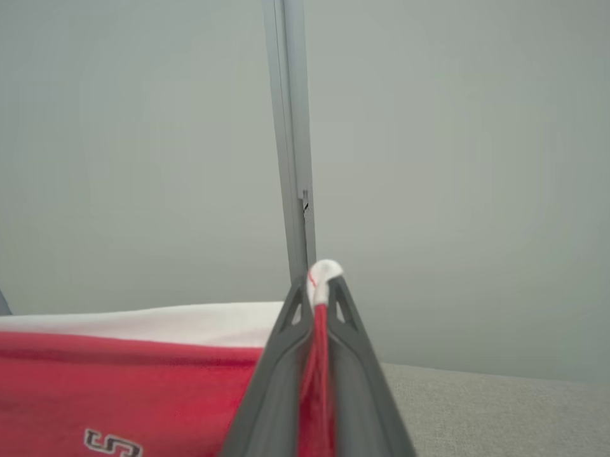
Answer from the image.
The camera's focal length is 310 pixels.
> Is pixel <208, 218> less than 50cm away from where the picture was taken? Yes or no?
No
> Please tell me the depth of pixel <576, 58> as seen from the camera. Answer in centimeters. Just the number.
39.9
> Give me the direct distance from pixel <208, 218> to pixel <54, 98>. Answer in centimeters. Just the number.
40.9
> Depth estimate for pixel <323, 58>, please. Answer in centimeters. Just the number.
49.6
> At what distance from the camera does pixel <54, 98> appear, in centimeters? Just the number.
67.3
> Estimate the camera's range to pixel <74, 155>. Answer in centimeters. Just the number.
70.5
